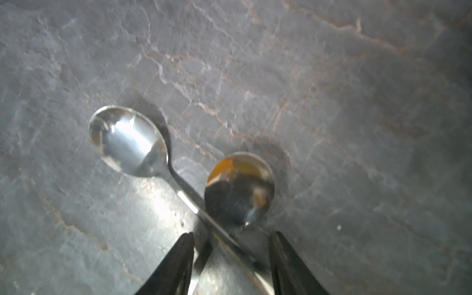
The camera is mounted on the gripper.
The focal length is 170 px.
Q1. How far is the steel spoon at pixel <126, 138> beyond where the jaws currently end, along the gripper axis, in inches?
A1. about 0.9 inches

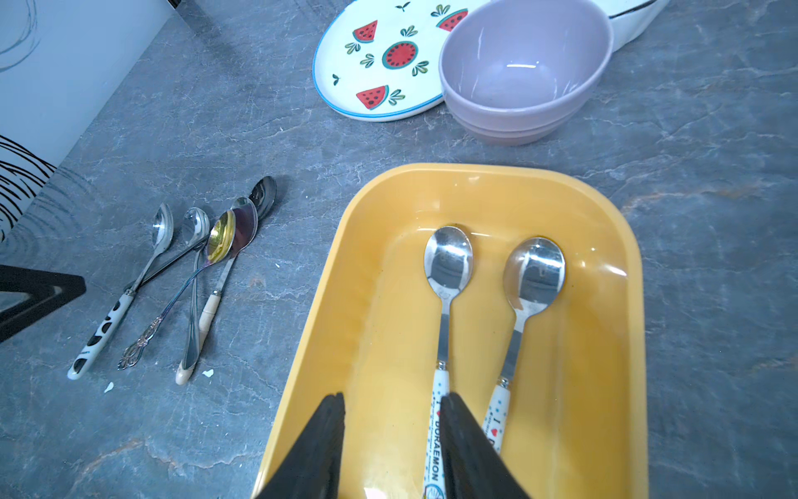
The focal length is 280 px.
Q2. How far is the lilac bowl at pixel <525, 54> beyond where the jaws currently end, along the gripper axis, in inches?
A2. about 8.6 inches

